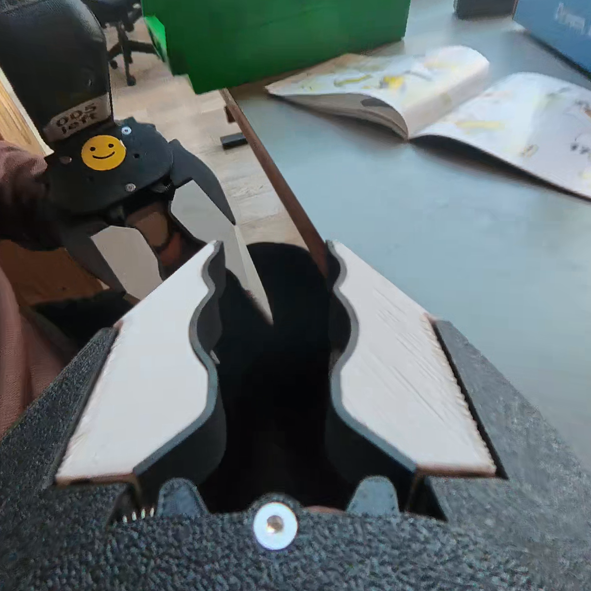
Using depth, how far is the point at (557, 234) from the point at (242, 381)?
(A) 2.4 in
(B) 7.8 in
(C) 13.9 in
(D) 4.4 in
Answer:
B
Estimate the camera's range to the point at (109, 376).
(A) 3.1 in
(B) 2.0 in
(C) 4.7 in
(D) 7.2 in
Answer:
A
Guess how far the point at (242, 381) is from the lens.
(A) 14.9 in
(B) 38.3 in
(C) 9.3 in
(D) 23.9 in
Answer:
C
Report the depth value at the point at (147, 107).
(A) 90.4 in
(B) 127.1 in
Answer:
A
For this image, determine the depth of the point at (439, 572).
(A) 1.9 in
(B) 3.6 in
Answer:
A
Check whether the distance from the camera to the point at (15, 342) exceeds 5 in.
(A) Yes
(B) No
Answer:
A
Estimate depth: the point at (526, 482).
(A) 0.8 in
(B) 1.5 in
(C) 2.5 in
Answer:
C
What's the distance from my viewpoint to the point at (557, 234)?
(A) 8.4 in
(B) 4.9 in
(C) 2.9 in
(D) 1.7 in
Answer:
A
